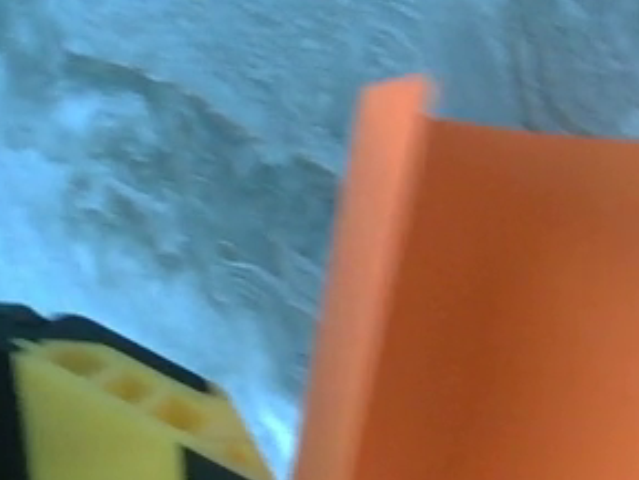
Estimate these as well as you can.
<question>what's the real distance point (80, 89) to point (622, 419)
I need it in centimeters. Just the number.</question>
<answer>28.8</answer>
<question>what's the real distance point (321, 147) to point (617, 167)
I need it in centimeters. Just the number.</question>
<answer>9.7</answer>
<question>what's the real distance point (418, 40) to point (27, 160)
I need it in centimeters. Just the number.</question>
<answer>26.0</answer>
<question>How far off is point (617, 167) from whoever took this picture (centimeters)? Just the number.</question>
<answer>16.7</answer>
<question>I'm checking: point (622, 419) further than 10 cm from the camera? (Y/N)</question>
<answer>Y</answer>
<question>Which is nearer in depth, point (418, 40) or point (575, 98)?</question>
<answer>point (575, 98)</answer>
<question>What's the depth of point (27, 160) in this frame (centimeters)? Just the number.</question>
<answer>42.2</answer>
